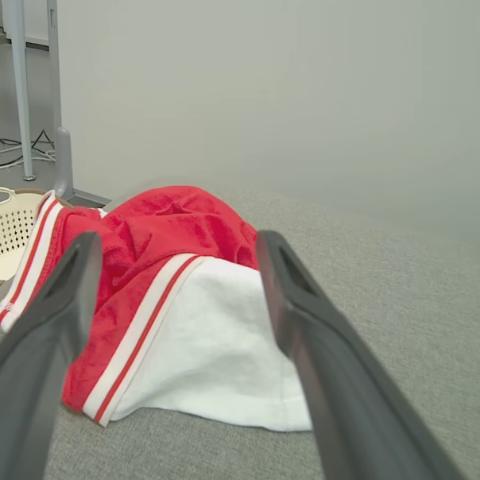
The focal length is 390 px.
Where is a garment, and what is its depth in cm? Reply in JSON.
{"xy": [182, 354], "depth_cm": 21.2}
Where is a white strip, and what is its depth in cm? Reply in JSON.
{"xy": [136, 329], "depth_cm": 21.5}
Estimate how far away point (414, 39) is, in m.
0.620
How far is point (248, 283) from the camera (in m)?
0.218
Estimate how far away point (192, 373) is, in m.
0.212
